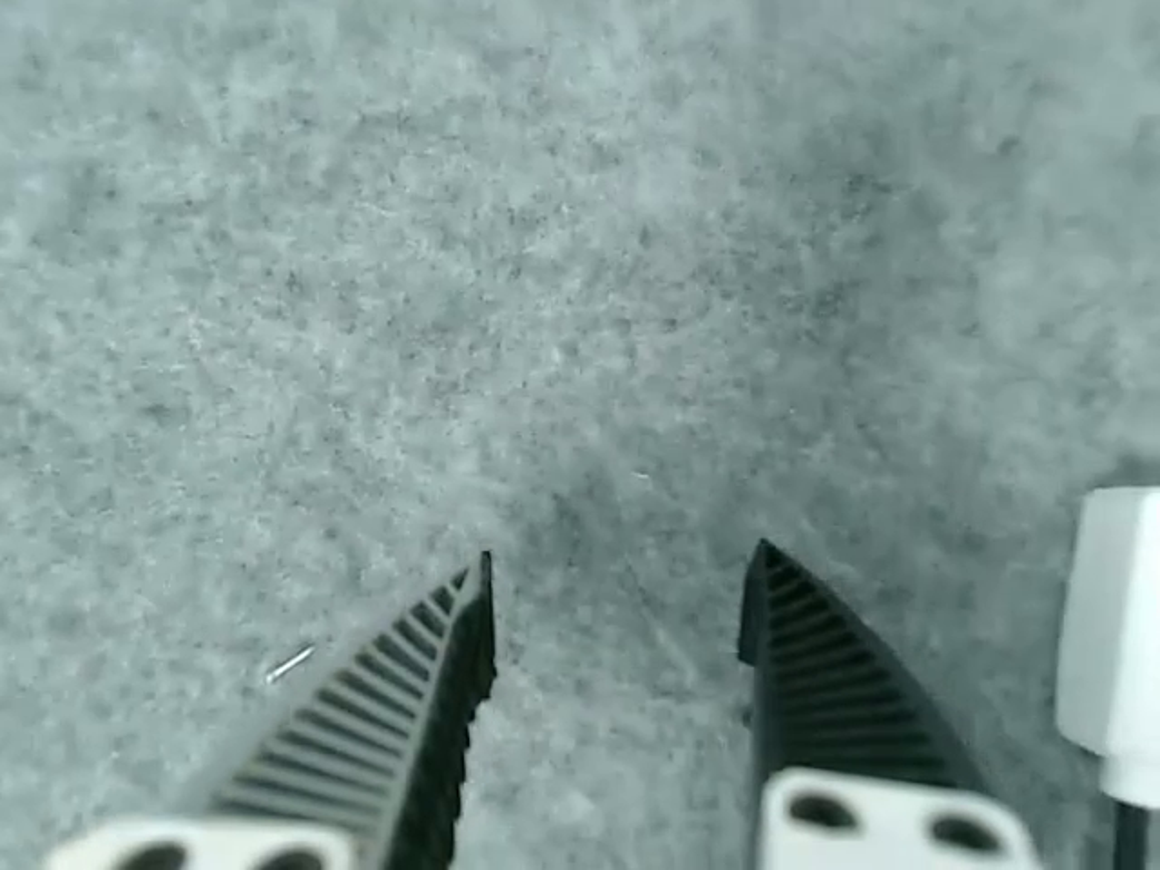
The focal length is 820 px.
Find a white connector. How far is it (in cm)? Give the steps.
Pixel: (1110, 644)
Opposite edges: (1107, 488), (1107, 792)
Apparent size = 792 - 488 = 304 px
Real size ≈ 5.7 cm
Distance = focal length × real size / apparent size = 820 × 5.7 / 304 = 15.4 cm
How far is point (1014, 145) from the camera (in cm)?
17.2
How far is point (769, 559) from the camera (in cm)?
12.4
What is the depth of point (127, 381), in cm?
15.5
